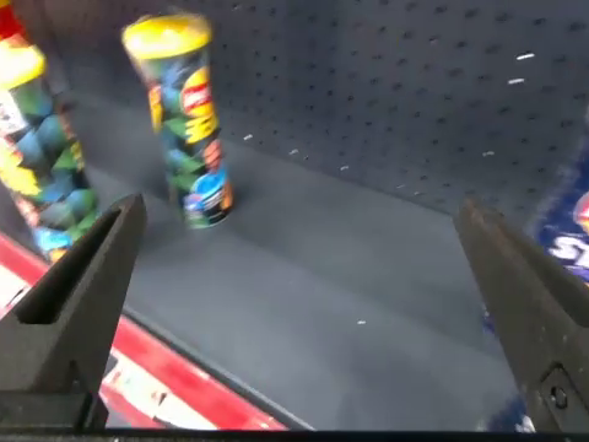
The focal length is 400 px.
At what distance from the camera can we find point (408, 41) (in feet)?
1.24

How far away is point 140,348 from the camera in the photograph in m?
0.34

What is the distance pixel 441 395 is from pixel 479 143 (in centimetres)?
23.8

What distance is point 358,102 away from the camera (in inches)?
17.46

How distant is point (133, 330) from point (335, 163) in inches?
11.96

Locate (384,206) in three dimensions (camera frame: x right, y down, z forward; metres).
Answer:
(0.104, -0.016, 0.476)

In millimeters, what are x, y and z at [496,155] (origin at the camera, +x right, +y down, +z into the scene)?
(195, -63, 403)

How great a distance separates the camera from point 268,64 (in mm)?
473

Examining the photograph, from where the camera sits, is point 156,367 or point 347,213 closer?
point 156,367

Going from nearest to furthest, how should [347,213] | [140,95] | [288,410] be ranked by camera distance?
[288,410]
[347,213]
[140,95]

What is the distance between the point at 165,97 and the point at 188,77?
2.8 centimetres

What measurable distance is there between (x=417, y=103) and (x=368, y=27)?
0.09m

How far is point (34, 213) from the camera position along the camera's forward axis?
32.5 centimetres

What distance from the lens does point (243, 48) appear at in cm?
47.6

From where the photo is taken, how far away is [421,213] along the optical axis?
0.47m

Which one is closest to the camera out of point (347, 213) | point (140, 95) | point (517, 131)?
point (517, 131)

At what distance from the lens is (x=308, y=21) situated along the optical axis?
416 millimetres

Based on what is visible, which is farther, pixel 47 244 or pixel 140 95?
pixel 140 95

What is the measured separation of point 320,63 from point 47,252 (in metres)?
0.34

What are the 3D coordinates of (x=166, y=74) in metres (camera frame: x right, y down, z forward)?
(-0.104, -0.119, 0.320)

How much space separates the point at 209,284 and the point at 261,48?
0.905ft

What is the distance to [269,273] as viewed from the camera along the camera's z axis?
398 millimetres

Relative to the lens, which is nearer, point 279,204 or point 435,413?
point 435,413
